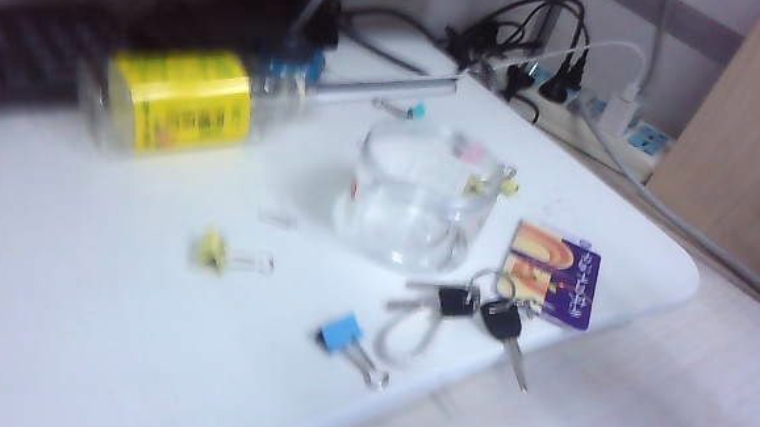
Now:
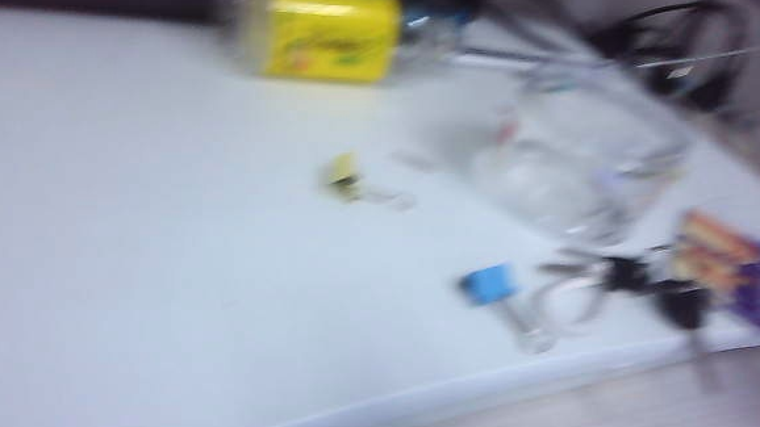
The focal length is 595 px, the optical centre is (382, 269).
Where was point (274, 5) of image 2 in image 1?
[129, 99]
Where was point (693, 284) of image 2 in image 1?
[508, 301]
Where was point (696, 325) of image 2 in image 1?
[513, 334]
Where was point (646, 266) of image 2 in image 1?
[473, 290]
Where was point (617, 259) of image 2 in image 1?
[447, 290]
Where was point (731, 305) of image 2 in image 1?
[549, 308]
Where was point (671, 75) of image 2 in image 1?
[521, 73]
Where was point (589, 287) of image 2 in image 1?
[423, 319]
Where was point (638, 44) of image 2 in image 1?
[499, 38]
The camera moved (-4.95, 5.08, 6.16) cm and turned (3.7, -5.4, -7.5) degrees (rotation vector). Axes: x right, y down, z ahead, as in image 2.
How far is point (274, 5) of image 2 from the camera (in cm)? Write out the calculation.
Match in image 1: (129, 99)
Lens distortion: small
Without the rotation = (129, 99) rotated by (-3.7, 5.4, 7.5) degrees = (217, 118)
Parallax in y = 118 - 5 = 113 px
Pixels from centre = 118 - 269 = -151 px
Depth = (focal length × move down - pixels from centre × move ahead) / parallax = (595 × 5.08 - (-151) × 6.16) / 113 = (3022.6 - (-930.16)) / 113 = 3952.76 / 113 = 35.0 cm
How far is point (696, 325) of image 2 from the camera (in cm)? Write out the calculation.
Match in image 1: (513, 334)
Lens distortion: small
Without the rotation = (513, 334) rotated by (-3.7, 5.4, 7.5) degrees = (562, 396)
Parallax in x = 562 - 696 = -134 px
Pixels from centre = 562 - 382 = 180 px
Depth = (focal length × move right - pixels from centre × move ahead) / parallax = (595 × (-4.95) - 180 × 6.16) / (-134) = (-2945.25 - 1108.8) / (-134) = -4054.05 / (-134) = 30.3 cm
